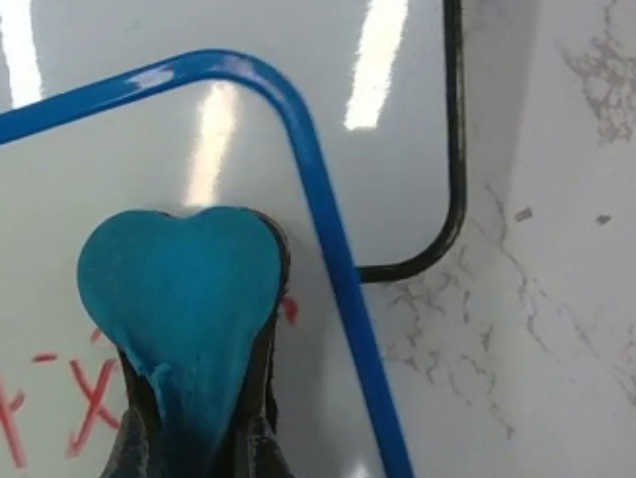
Tell me the distance from the viewpoint to point (94, 346). Measure in m.
0.148

If you stretched a string from point (82, 106) straight to point (609, 256), how long would it be? Measure in m.
0.199

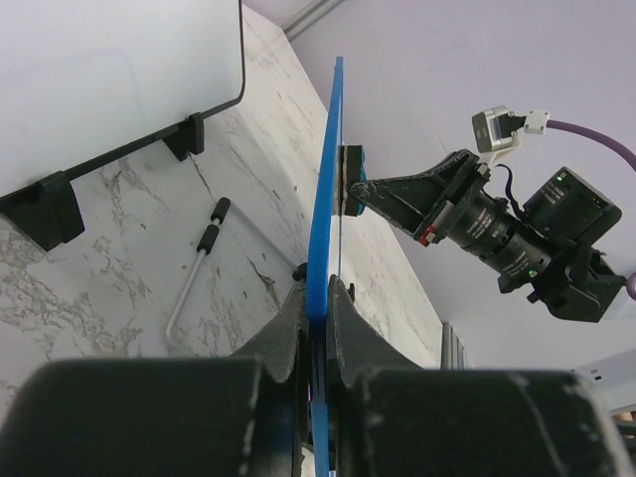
Tell me the distance from the viewpoint to point (190, 160). Measure in m.
0.324

If you stretched a string from point (190, 160) straight to point (152, 19), how long would it be? Measure in m.
0.112

